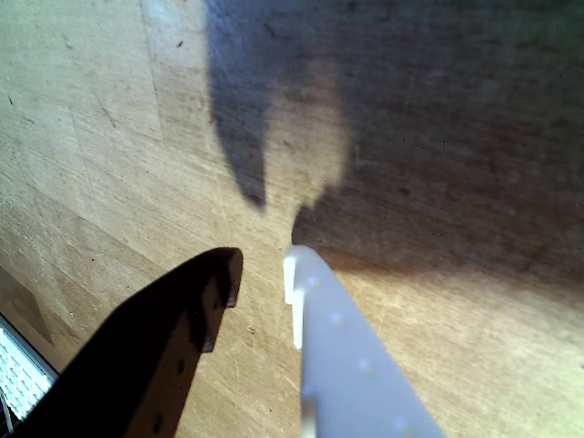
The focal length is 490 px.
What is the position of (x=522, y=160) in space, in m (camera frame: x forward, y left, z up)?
(0.078, -0.037, 0.008)

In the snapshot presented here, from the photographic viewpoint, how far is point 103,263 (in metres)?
0.216

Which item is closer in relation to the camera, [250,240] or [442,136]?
[442,136]

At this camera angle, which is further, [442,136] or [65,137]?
[65,137]

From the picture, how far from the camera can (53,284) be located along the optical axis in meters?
0.285

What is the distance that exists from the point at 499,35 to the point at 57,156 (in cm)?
17.5

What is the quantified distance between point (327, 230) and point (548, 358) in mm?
52

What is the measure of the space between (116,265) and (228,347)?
0.219 feet

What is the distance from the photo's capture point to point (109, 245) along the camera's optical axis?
0.665 feet

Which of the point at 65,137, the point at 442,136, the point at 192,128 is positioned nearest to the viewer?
the point at 442,136

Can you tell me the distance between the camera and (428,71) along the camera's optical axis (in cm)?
8.1

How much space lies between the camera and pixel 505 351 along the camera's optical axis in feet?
0.322

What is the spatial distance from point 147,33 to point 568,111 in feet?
0.321

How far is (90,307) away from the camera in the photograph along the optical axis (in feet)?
0.852

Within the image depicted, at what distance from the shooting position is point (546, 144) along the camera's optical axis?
0.075 metres

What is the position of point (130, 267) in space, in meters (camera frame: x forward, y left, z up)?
(0.200, 0.066, -0.025)

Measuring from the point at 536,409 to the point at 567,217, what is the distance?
0.154ft

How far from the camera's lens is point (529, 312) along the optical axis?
0.090 meters

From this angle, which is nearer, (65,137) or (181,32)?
(181,32)

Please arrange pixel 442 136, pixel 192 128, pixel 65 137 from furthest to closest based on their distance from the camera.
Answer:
1. pixel 65 137
2. pixel 192 128
3. pixel 442 136

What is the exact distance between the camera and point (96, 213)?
0.196 metres

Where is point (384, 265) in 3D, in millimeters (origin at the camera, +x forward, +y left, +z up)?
(108, -21, -13)
